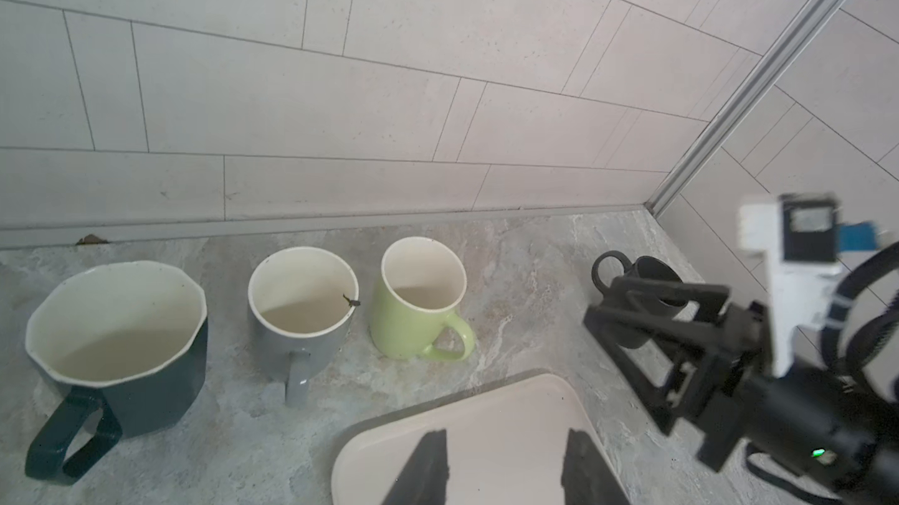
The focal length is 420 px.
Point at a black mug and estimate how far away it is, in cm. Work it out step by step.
Location: (119, 326)
Edges: (115, 443), (116, 263)
Size in pixels = √((116 − 115)² + (443 − 263)²) = 180 px
Actual size ≈ 11.4 cm
Distance = focal length × actual size / size in pixels = 420 × 11.4 / 180 = 26.6 cm
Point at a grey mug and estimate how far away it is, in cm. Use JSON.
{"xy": [302, 290], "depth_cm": 38.0}
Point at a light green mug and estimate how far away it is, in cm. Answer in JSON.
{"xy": [422, 274], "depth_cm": 43.9}
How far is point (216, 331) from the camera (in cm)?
38.5
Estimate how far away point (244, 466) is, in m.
0.33
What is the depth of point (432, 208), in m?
0.64
